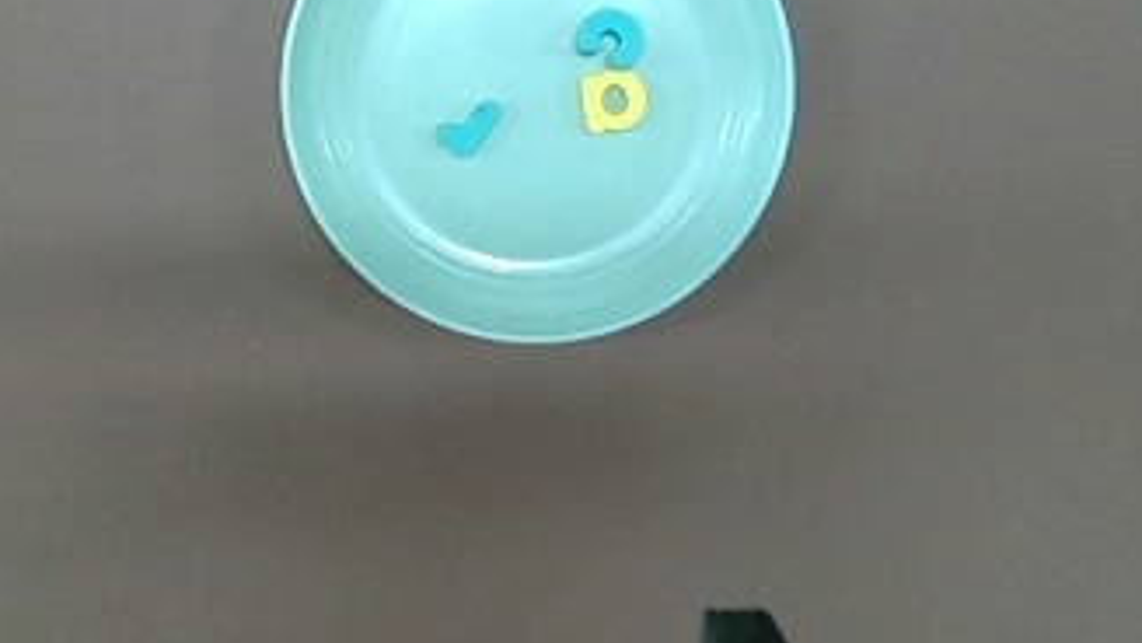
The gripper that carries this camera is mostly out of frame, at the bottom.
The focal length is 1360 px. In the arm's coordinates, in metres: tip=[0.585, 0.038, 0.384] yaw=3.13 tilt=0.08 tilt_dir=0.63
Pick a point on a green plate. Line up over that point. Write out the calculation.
Green plate: pixel (539, 43)
Where the gripper would land: (426, 153)
Error right in the picture ≈ 0.047 m
Error up in the picture ≈ 0.043 m
Picture right, in the arm's axes = (cos(yaw), sin(yaw)) = (cos(3.13), sin(3.13)) = (-1.000, 0.012)
Picture up, in the arm's axes = (-sin(yaw), cos(yaw)) = (-0.012, -1.000)
Move = error right × picture right + error up × picture up = 0.047 × (-1.000, 0.012) + 0.043 × (-0.012, -1.000) = (-0.048, -0.042) m
Goal = tip + move = (0.585, 0.038) + (-0.048, -0.042) = (0.537, -0.004) m
Distance to move = √((-0.048)² + (-0.042)²) = 0.064 m
Lined up to begin with (within 0.02 m)? 0.064 ≥ 0.02, so no
